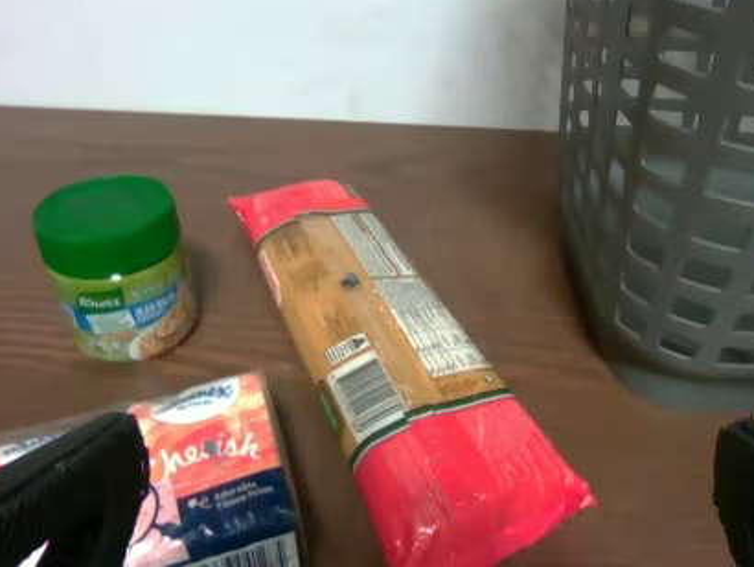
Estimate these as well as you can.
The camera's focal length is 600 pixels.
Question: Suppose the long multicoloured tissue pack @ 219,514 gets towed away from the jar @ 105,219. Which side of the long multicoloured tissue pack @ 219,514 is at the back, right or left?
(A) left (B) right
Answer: A

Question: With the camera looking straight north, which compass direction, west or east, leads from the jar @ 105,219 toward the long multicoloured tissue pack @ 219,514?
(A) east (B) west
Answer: A

